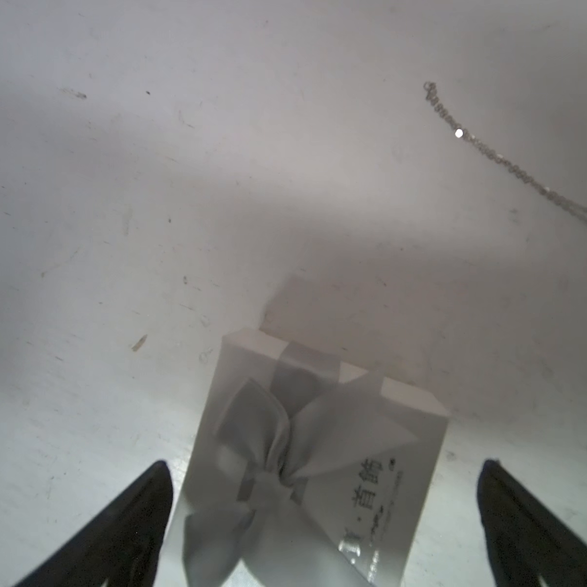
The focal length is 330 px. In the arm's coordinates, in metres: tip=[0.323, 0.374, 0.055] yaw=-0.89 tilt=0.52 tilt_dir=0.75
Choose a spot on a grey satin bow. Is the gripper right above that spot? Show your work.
Grey satin bow: at (315, 457)
Spot straight below the gripper: (328, 470)
Error right in the image ≈ -0.003 m
Error up in the image ≈ 0.004 m
Image right, in the arm's axes = (cos(yaw), sin(yaw)) = (cos(-0.89), sin(-0.89)) = (0.629, -0.777)
Image up, in the arm's axes = (-sin(yaw), cos(yaw)) = (0.777, 0.629)
Move = error right × image right + error up × image up = -0.003 × (0.629, -0.777) + 0.004 × (0.777, 0.629) = (0.001, 0.005) m
Goal = tip + move = (0.323, 0.374) + (0.001, 0.005) = (0.324, 0.379) m
Distance to move = √(0.001² + 0.005²) = 0.005 m
Lined up (within 0.02 m)? 0.005 < 0.02, so yes
